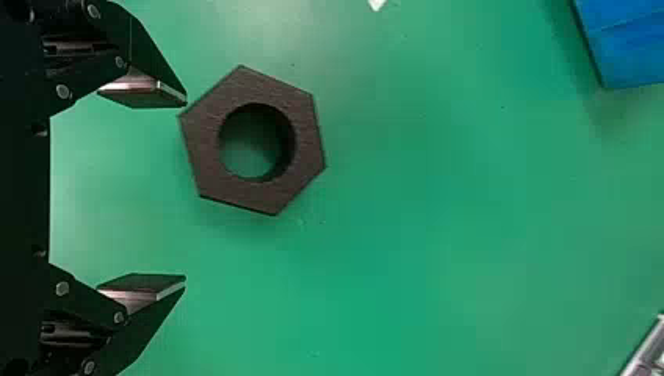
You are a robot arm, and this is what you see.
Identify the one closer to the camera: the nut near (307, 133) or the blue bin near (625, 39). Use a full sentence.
Of the nut near (307, 133) and the blue bin near (625, 39), the one in front from the camera's view is the nut.
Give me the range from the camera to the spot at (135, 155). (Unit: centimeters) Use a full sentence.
The range from the camera to the spot at (135, 155) is 24.1 centimeters.
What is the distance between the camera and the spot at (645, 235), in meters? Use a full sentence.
The depth of the spot at (645, 235) is 0.461 meters.
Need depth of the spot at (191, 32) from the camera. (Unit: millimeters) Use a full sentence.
The camera sees the spot at (191, 32) at a depth of 246 millimeters.
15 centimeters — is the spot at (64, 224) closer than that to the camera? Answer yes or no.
no
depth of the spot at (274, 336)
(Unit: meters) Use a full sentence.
The distance between the lens and the spot at (274, 336) is 0.290 meters.
